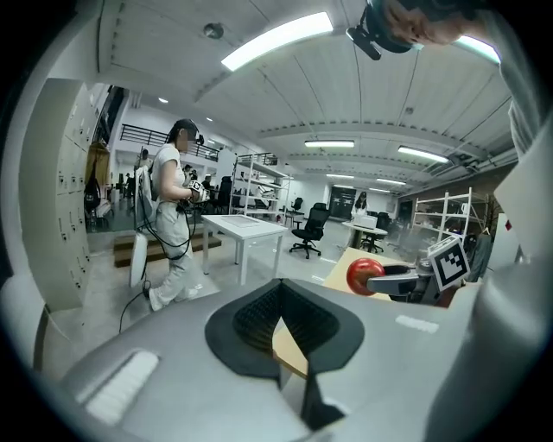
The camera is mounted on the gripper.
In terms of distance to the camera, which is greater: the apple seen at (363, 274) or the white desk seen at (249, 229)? Of the apple seen at (363, 274) and the white desk seen at (249, 229), the more remote from the camera is the white desk.
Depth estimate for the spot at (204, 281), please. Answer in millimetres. The spot at (204, 281) sits 1311 millimetres from the camera.
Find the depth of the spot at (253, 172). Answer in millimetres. From where the picture was taken, the spot at (253, 172) is about 3149 millimetres away.
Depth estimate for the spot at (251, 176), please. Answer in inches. The spot at (251, 176) is at a depth of 109.8 inches.
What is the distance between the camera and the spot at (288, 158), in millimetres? The spot at (288, 158) lies at roughly 4781 millimetres from the camera.
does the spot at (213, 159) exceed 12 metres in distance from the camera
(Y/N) N.
